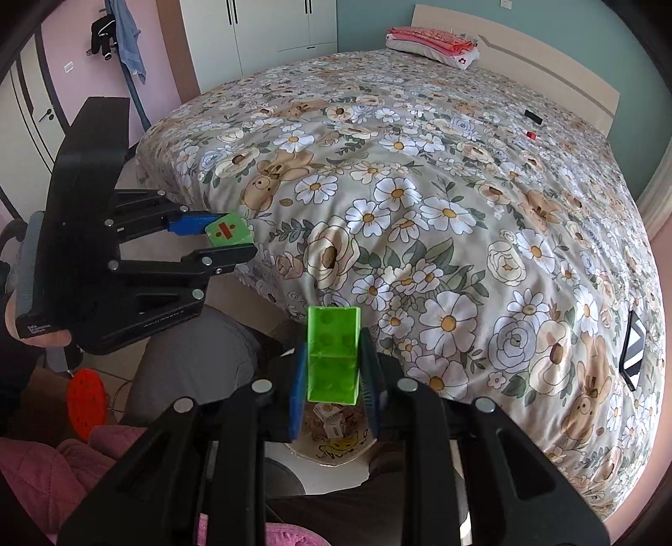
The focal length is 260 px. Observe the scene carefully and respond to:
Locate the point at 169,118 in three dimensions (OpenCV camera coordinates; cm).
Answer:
(-61.0, -58.6, 68.1)

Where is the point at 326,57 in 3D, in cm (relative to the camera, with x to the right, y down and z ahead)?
(-3.8, -122.6, 106.7)

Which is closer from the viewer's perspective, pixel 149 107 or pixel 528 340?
pixel 528 340

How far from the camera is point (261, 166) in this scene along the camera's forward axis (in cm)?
41.9

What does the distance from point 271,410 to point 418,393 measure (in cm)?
4.6

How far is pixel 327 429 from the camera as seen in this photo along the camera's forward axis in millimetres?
580

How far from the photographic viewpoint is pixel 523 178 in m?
0.423

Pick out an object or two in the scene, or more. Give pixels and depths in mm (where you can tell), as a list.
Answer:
- red perforated disc (85, 400)
- bright green building brick (331, 348): 111 mm
- bin (337, 441): 526 mm

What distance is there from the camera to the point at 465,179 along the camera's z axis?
39.0 centimetres

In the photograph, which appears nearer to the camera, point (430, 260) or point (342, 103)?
point (430, 260)

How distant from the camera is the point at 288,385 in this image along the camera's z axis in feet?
0.264

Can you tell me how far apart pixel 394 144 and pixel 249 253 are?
1.334 ft

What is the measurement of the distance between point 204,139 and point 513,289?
2.182ft

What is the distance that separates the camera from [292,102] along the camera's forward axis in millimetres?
608

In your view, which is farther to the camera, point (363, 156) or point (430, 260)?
point (363, 156)

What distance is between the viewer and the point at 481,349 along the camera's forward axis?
25.2cm

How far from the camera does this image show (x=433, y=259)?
298 mm
